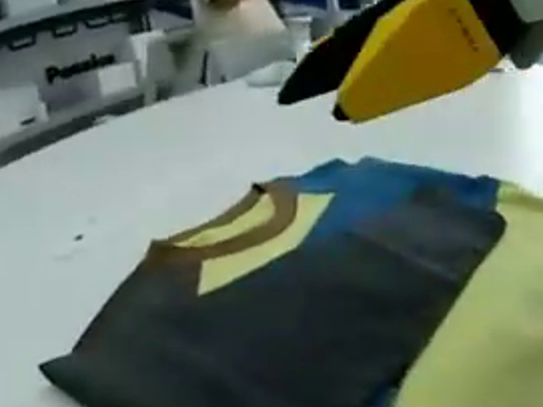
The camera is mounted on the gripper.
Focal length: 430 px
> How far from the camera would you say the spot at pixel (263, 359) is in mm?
186 mm
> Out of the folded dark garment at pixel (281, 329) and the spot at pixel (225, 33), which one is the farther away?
the spot at pixel (225, 33)
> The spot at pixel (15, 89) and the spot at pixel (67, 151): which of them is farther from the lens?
the spot at pixel (15, 89)
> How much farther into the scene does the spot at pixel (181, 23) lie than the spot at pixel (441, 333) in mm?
2743 mm
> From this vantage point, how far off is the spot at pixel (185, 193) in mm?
423 mm
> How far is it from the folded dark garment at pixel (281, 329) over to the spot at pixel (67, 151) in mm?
706 mm
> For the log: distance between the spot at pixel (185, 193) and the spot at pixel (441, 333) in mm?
294 mm
